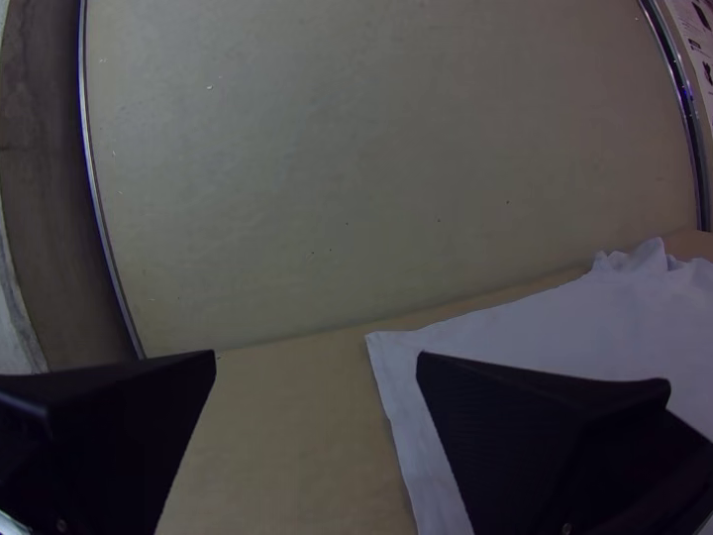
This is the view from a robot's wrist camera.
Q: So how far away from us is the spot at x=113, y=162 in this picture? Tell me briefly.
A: I'd say 20.0in.
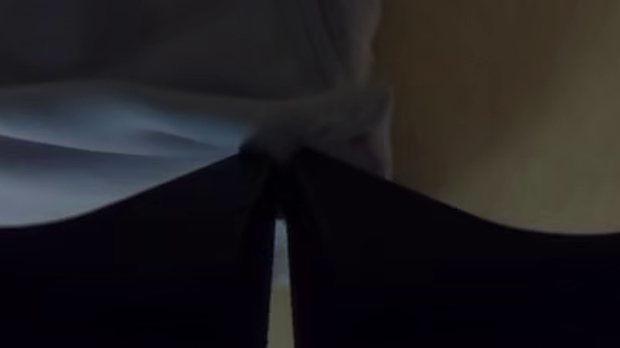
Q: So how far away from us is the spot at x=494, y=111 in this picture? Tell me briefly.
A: I'd say 7.5in.
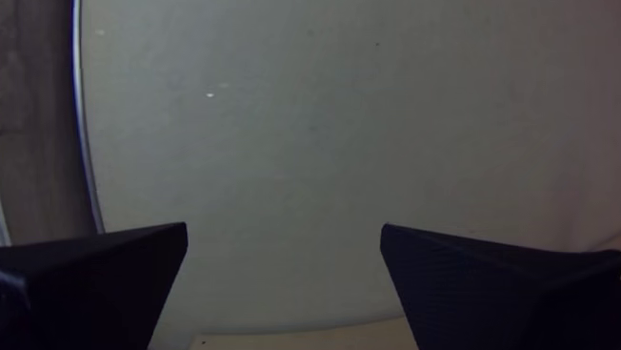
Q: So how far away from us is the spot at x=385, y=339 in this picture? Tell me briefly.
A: I'd say 22.1in.
